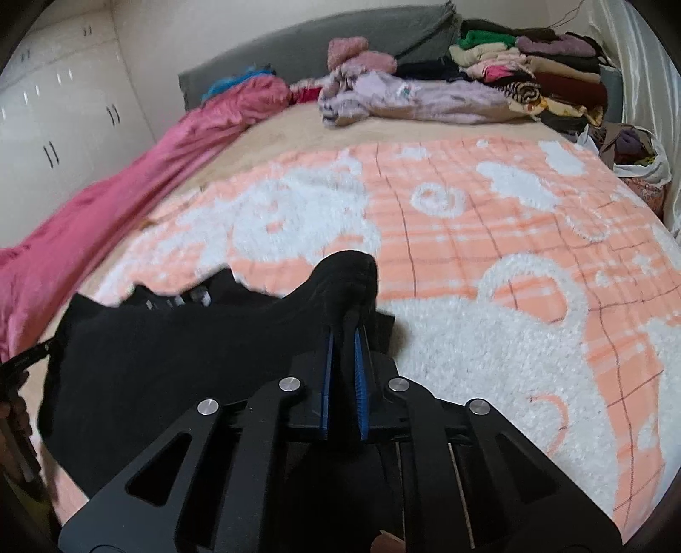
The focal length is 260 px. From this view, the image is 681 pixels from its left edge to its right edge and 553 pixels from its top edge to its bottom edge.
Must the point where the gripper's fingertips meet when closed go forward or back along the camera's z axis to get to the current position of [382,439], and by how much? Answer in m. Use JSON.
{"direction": "back", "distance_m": 0.067}

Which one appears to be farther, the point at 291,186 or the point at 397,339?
the point at 291,186

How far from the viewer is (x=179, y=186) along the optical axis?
66.5 cm

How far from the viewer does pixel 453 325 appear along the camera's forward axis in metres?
0.164

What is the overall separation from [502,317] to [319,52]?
189.3cm

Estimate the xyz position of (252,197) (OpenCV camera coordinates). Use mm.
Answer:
(-137, -116, 385)

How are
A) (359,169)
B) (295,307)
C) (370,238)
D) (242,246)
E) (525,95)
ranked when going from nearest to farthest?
1. (295,307)
2. (370,238)
3. (242,246)
4. (359,169)
5. (525,95)

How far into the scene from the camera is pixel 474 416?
0.060 m

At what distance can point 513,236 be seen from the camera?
0.206 metres

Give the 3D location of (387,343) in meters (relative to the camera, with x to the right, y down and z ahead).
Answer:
(0.029, 0.045, 0.157)

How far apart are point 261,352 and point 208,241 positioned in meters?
0.230

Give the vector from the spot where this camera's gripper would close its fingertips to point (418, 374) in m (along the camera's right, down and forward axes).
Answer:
(0.047, 0.026, 0.017)

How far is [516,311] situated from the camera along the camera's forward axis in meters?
0.156

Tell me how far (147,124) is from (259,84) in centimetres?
180.0

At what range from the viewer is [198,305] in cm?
20.8

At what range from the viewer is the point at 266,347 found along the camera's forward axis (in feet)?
0.531

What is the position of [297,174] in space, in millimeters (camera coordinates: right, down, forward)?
(-68, -156, 398)

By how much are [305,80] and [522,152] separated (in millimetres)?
1483

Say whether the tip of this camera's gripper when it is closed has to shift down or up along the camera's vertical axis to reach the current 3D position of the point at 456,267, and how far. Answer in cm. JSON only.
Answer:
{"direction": "up", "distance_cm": 4.0}

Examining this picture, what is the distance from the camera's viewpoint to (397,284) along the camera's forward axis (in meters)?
0.201

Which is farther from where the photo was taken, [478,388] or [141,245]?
[141,245]

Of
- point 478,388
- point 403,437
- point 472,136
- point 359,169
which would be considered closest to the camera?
point 403,437

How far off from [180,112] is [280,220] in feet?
8.238

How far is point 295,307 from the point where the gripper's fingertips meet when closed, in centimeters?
6.3

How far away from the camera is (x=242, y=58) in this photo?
136.0 centimetres

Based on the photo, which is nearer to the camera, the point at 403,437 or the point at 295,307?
the point at 403,437

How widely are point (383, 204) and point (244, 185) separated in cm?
28.5
